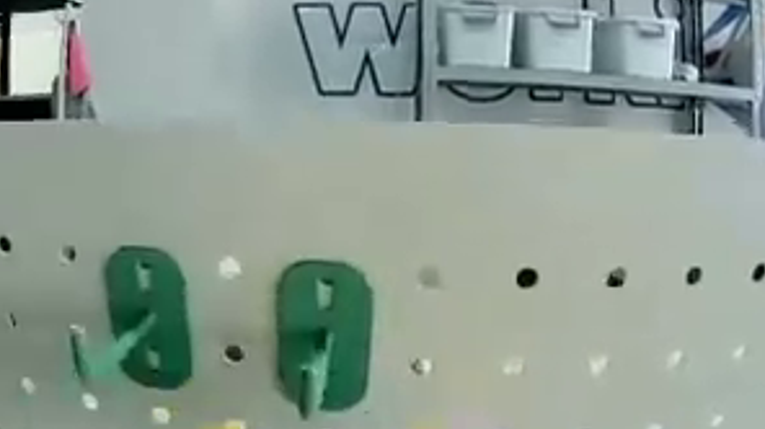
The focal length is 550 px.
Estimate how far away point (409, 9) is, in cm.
251.0
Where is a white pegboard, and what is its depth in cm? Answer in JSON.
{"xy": [722, 409], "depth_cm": 12.8}
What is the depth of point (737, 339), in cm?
12.4
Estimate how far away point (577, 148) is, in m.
0.125
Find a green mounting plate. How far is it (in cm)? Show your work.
Pixel: (324, 298)
Edge pixels: (277, 335), (370, 335)
Size in pixels = 370 − 277 = 93 px
Physical size ≈ 2.5 cm
Depth = focal length × physical size / size in pixels = 550 × 2.5 / 93 = 14.8 cm
